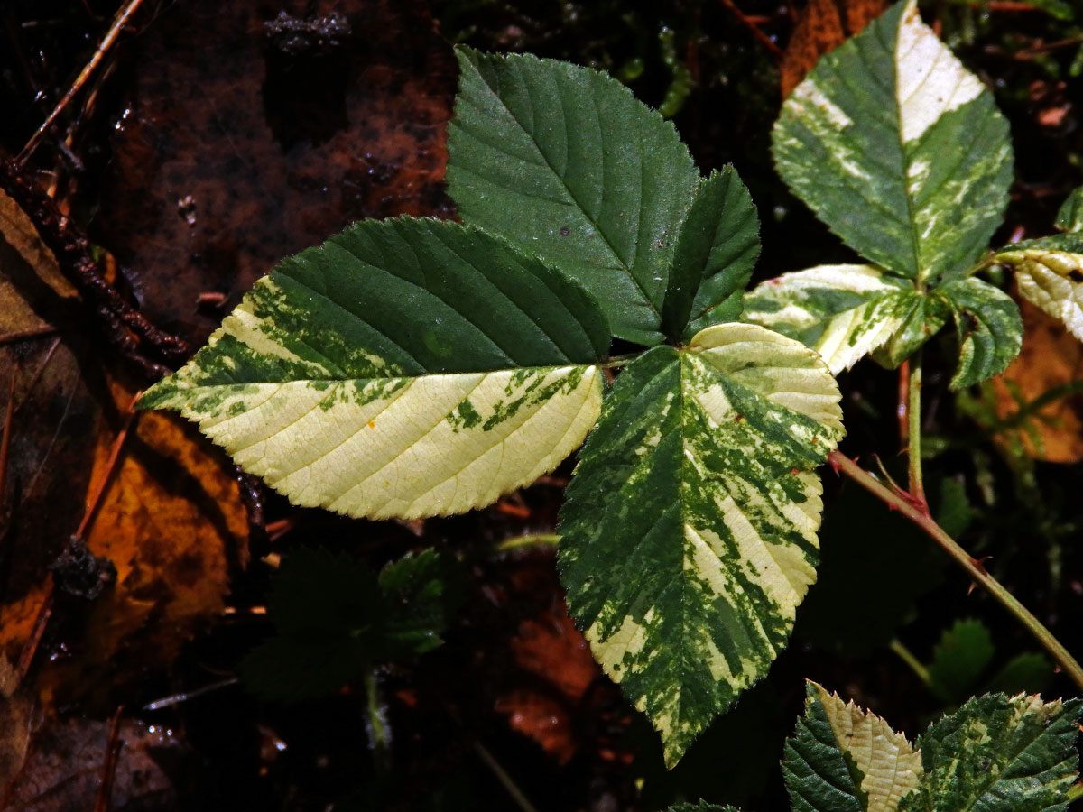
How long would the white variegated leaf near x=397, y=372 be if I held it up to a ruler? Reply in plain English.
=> The object referred to as the white variegated leaf near x=397, y=372 is roughly 5.5 centimetres long.
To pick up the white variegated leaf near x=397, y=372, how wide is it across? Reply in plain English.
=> A grasp on the white variegated leaf near x=397, y=372 requires a jaw opening of about 3.5 centimetres.
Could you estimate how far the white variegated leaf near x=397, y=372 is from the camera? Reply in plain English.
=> Looking through the camera, the white variegated leaf near x=397, y=372 is about 12.7 centimetres away.
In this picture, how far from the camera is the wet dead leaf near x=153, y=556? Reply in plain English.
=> The z-distance from the camera to the wet dead leaf near x=153, y=556 is 15.4 centimetres.
